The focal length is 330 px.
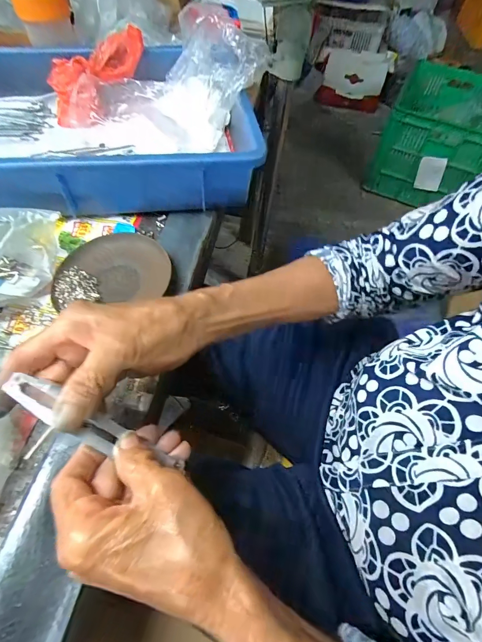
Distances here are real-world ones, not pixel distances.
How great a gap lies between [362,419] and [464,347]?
0.106m

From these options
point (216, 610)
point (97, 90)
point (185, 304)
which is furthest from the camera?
point (97, 90)

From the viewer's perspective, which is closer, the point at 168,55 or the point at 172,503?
the point at 172,503

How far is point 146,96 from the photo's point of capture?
1.621 feet

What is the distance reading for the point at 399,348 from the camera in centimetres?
28.8

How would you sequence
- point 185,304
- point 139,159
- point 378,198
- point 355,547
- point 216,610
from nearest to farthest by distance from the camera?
point 216,610 → point 185,304 → point 355,547 → point 139,159 → point 378,198

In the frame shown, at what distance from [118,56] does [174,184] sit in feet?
0.923

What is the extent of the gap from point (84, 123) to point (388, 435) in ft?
1.786

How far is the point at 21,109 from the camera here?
51.7 cm

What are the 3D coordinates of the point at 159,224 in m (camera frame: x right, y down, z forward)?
(-0.098, -0.116, 0.399)

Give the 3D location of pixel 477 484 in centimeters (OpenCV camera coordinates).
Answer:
(14.1, 9.7, 19.7)

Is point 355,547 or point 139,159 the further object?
point 139,159

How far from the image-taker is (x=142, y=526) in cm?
15.5

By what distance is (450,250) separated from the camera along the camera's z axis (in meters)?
0.233

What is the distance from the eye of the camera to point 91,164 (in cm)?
32.9

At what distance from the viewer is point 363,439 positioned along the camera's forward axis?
26.7 cm

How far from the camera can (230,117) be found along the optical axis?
48.1 centimetres

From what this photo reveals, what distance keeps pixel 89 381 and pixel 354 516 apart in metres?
0.224

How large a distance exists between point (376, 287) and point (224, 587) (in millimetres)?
256

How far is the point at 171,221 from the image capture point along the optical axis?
39.9 centimetres

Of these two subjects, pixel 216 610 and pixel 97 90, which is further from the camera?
pixel 97 90

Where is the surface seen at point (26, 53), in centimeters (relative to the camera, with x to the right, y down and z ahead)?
(-31.7, -39.5, 48.9)

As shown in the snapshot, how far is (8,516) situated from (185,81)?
0.550m
